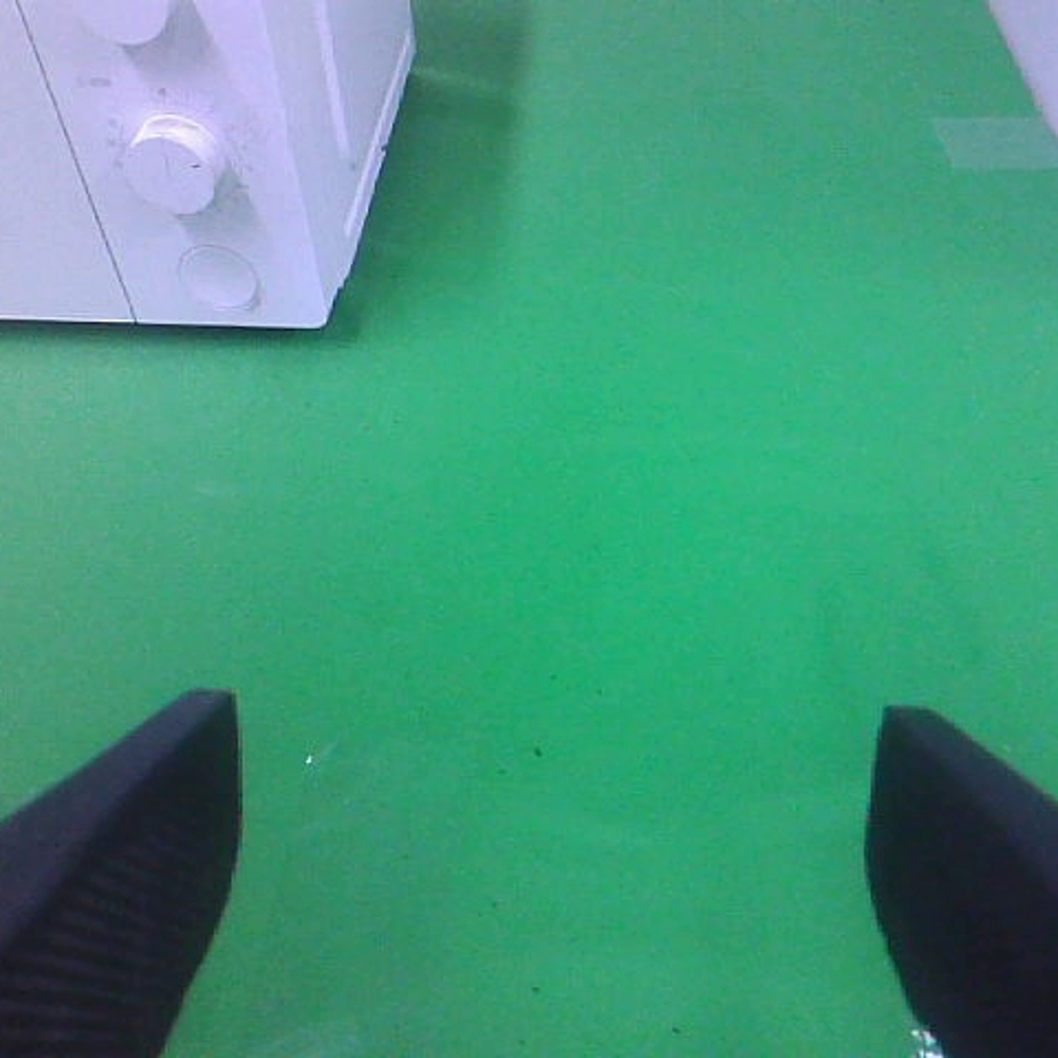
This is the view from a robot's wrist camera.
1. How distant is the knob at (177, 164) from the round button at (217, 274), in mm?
67
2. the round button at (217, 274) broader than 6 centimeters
Nope
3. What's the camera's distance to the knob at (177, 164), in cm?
44.1
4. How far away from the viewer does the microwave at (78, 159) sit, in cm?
46.0
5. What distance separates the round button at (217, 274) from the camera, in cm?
50.0
